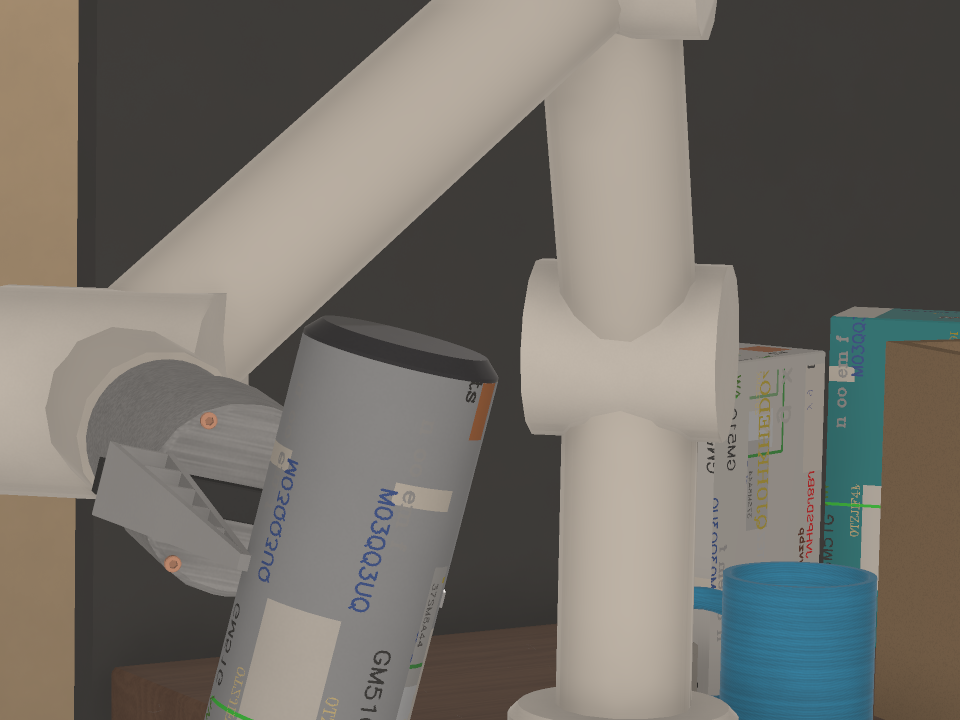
(1) does the mug near [795, 640] sit closer to the lens than the point at [187, 248] does
[A] No
[B] Yes
Solution: A
(2) does the point at [303, 72] sit closer to the lens than the point at [35, 646] does
[A] No
[B] Yes
Solution: B
(3) does the point at [634, 168] sit closer to the lens than the point at [482, 238] does
[A] No
[B] Yes
Solution: B
(4) does the point at [886, 500] sit closer to the lens than the point at [726, 2] does
[A] Yes
[B] No
Solution: A
(5) Can you measure the point at [482, 238] to the mug near [795, 640]?
[A] 0.4 m
[B] 0.3 m
Solution: A
(6) Judging from the image, how far is the point at [35, 646] from the point at [886, 500]?
[A] 1.6 m
[B] 2.6 m
Solution: B
